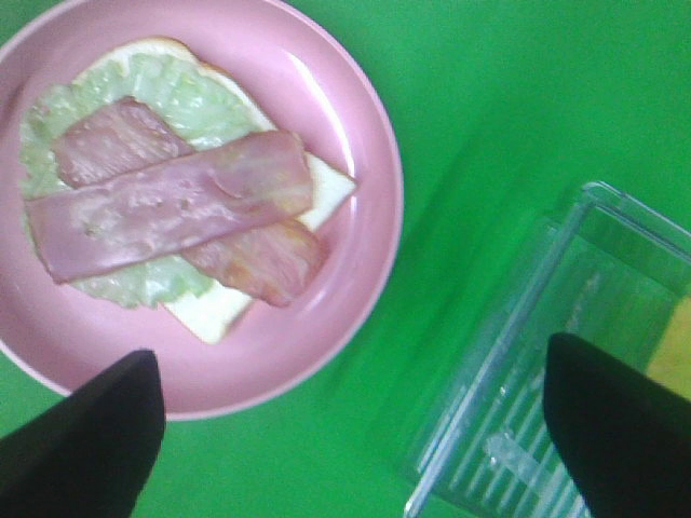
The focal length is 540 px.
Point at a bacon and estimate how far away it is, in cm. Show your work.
Position in the image: (162, 209)
Edges: (37, 246), (306, 166)
Span in the image = √((306 − 37)² + (246 − 166)²) = 281 px
Real span ≈ 12.6 cm
Distance = focal length × real span / span in the image = 540 × 12.6 / 281 = 24.2 cm
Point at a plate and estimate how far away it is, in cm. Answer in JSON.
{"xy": [63, 335], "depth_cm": 26.2}
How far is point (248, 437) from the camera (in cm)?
29.1
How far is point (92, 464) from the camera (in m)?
0.09
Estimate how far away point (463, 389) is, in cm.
30.9
